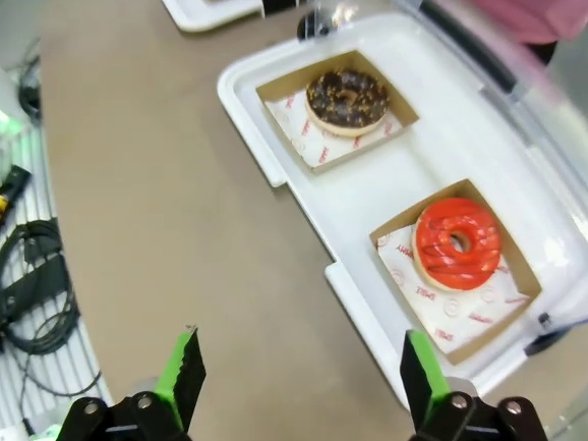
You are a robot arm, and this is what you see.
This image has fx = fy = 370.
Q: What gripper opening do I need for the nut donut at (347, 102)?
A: about 93 millimeters
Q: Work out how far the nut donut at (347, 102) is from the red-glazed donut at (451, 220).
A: about 175 millimeters
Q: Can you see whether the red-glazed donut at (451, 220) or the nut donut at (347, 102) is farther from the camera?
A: the nut donut
